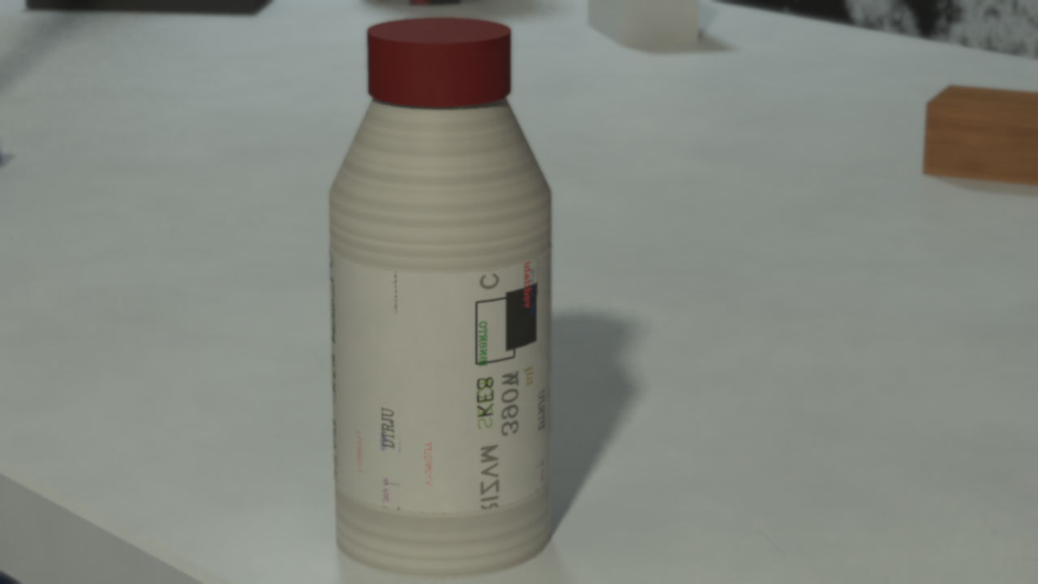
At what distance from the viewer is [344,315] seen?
49.5 centimetres

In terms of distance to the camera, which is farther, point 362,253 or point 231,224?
point 231,224

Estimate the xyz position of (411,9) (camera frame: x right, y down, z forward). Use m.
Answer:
(-0.053, -0.138, 1.160)

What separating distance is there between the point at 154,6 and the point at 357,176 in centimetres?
68.5

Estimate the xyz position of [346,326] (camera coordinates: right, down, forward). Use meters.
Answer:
(-0.036, 0.007, 0.495)

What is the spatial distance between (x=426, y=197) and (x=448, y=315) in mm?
25

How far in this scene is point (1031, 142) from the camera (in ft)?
2.70

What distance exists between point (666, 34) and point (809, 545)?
0.58 m

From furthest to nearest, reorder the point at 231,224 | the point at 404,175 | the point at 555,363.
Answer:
the point at 231,224
the point at 555,363
the point at 404,175

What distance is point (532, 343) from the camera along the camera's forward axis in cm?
49.6

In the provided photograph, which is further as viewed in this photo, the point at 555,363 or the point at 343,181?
the point at 555,363

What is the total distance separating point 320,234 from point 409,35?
0.28 meters

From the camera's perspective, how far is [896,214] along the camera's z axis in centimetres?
78.8

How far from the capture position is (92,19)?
113.3cm

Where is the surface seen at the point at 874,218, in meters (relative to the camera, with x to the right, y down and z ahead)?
(0.117, -0.024, 0.783)

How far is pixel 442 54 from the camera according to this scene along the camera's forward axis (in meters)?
0.48

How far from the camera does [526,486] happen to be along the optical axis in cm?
50.4

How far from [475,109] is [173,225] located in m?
0.31

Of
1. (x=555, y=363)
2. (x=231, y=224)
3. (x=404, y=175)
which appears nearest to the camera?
(x=404, y=175)

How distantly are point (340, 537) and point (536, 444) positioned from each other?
0.158 feet

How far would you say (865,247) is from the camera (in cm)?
74.9

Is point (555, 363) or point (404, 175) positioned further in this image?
point (555, 363)

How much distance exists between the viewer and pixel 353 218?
48.6 cm
